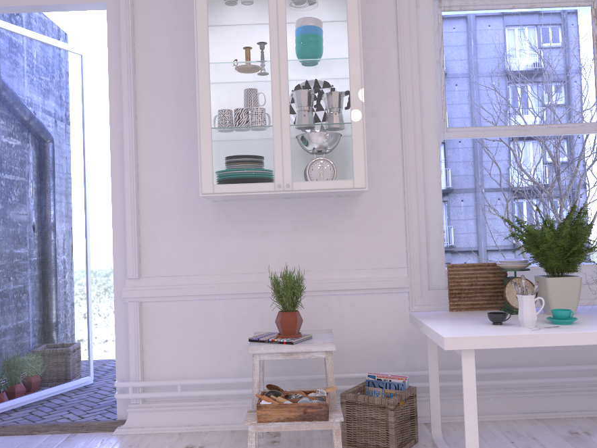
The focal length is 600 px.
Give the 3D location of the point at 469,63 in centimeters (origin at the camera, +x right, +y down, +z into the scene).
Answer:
(99, -94, 347)

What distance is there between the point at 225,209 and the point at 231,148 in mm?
491

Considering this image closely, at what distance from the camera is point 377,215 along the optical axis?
3.31m

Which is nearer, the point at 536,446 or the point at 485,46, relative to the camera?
the point at 536,446

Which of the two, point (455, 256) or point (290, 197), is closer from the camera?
point (290, 197)

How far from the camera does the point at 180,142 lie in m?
3.32

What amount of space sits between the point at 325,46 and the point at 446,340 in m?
1.53

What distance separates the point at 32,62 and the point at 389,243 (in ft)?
8.62

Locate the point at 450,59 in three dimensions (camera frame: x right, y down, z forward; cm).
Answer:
(88, -96, 347)

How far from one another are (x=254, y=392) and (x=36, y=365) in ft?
6.25

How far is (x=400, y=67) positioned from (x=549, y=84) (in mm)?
912

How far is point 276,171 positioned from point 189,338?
42.5 inches

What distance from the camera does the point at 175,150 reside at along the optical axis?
332cm

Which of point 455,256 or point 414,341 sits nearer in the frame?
point 414,341

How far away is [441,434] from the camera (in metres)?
2.95

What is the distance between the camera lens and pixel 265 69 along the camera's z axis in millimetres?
2928

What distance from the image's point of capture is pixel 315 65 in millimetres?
2928

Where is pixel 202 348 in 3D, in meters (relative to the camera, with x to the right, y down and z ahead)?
(-0.53, 0.68, 3.30)

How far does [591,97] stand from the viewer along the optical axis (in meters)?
3.46

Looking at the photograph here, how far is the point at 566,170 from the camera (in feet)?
21.8

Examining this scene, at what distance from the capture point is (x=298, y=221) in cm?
331

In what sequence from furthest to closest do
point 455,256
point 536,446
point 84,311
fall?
point 455,256 > point 84,311 > point 536,446

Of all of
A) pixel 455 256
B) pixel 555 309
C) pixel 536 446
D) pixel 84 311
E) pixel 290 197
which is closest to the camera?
pixel 555 309
